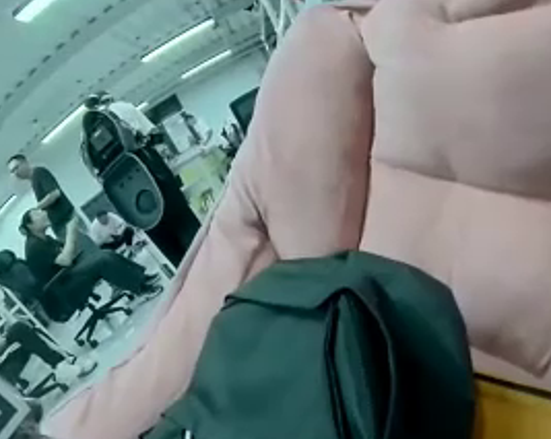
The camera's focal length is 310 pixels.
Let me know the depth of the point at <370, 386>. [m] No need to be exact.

roughly 0.12 metres

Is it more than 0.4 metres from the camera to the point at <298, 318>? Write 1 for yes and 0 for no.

0

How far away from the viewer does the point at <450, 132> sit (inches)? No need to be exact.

roughly 10 inches

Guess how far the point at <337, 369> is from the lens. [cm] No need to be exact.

roughly 13 centimetres

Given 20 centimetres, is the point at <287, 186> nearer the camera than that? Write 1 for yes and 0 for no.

0

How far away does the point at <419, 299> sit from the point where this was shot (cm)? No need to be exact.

roughly 15 centimetres

